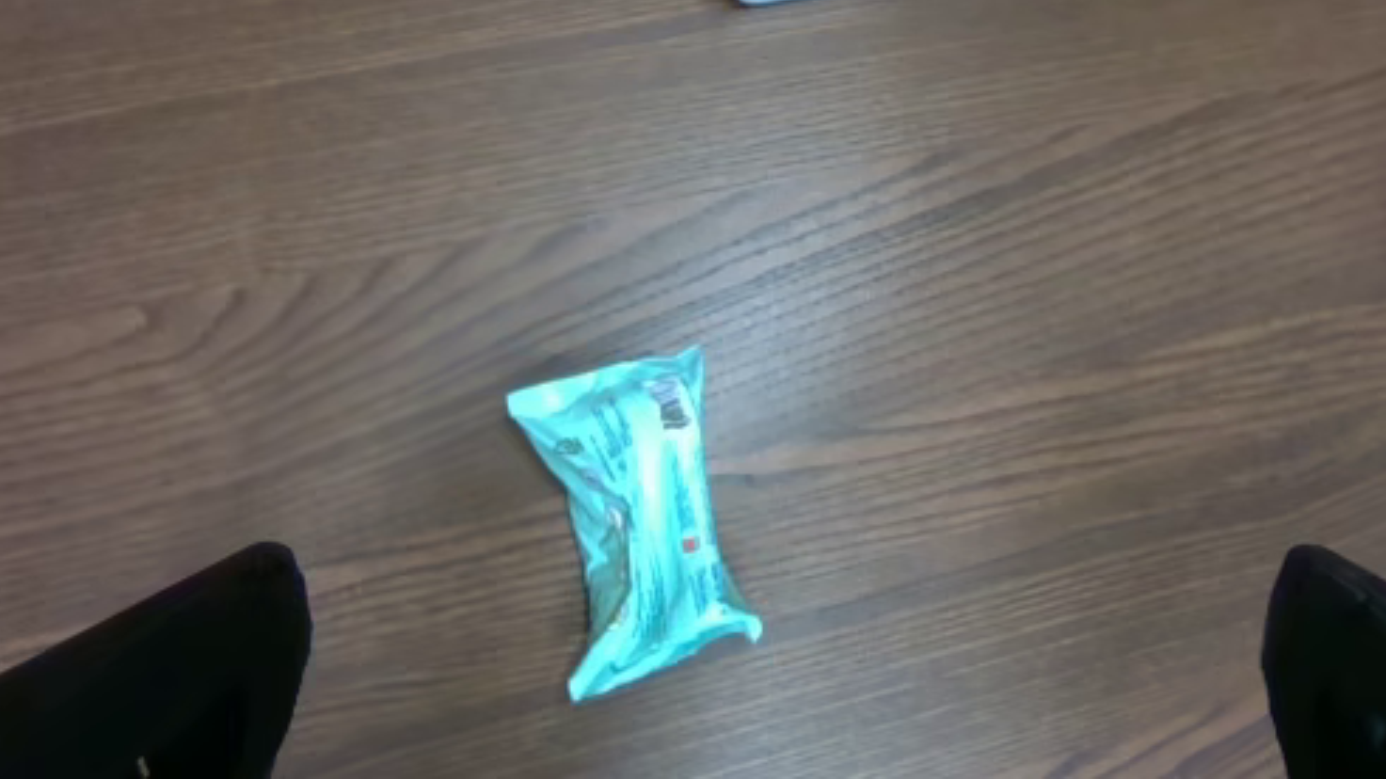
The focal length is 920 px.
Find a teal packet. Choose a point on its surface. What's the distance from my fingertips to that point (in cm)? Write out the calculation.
Where the fingertips would meet: pixel (763, 598), depth ≈ 9.5 cm
Teal packet: pixel (613, 421), depth ≈ 37.8 cm
Forward = object depth - fingertip depth = 37.8 - 9.5 = 28.3 cm
Right of the fingertips ≈ -6.4 cm
Down from the fingertips ≈ 2.7 cm
Total distance = sqrt(forward^2 + right^2 + down^2) = sqrt(28.3^2 + (-6.4)^2 + 2.7^2) = 29.1 cm
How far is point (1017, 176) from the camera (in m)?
0.459
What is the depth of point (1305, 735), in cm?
8.5
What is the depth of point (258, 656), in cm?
8.7
